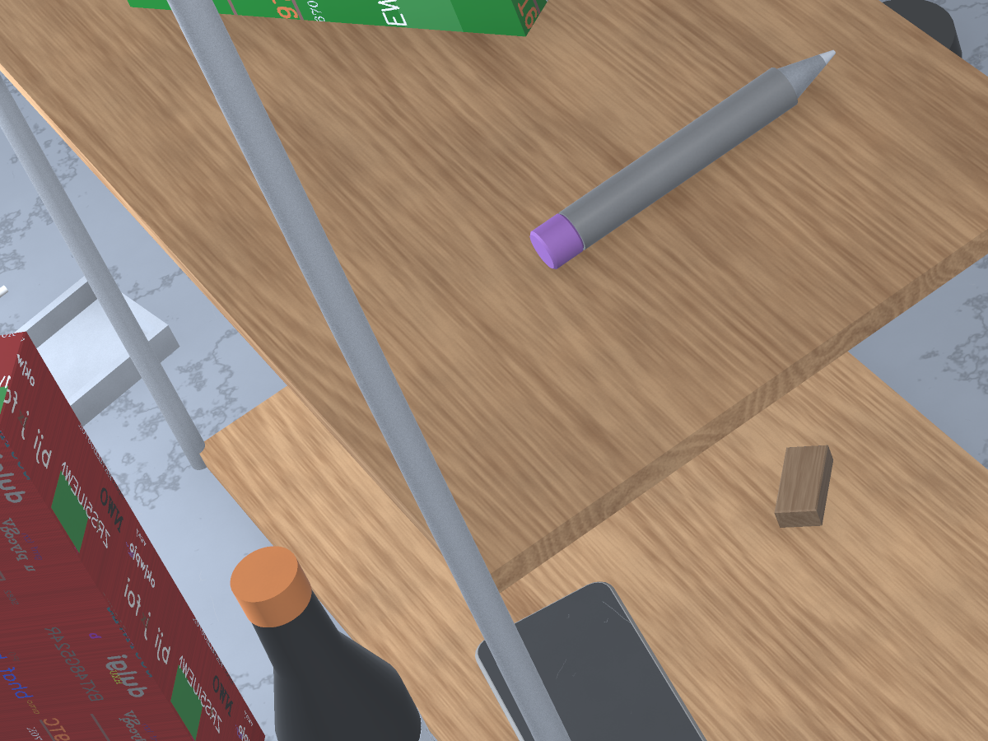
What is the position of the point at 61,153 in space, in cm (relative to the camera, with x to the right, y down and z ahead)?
(-26.6, -13.4, 197.4)

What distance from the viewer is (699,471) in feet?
5.268

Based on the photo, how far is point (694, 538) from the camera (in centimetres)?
157.6

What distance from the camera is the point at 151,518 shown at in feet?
5.653

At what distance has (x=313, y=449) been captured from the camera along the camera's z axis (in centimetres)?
170.4

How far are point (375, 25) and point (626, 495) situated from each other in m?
0.319

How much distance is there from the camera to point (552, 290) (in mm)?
1250

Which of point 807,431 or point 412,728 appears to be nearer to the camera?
point 412,728

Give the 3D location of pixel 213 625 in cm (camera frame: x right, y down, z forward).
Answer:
(-14.5, 13.1, 165.3)

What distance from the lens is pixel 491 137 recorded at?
1.325m

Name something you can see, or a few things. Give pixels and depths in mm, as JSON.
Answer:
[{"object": "marker", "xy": [673, 160], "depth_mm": 1257}]

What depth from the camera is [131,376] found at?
1.799m

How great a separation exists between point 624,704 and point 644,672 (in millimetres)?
20

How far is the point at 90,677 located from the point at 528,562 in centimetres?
37.4

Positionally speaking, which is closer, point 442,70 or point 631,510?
point 442,70

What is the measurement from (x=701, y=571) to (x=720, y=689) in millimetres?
75

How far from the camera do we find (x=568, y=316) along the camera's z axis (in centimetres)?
123.7

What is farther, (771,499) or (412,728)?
(771,499)
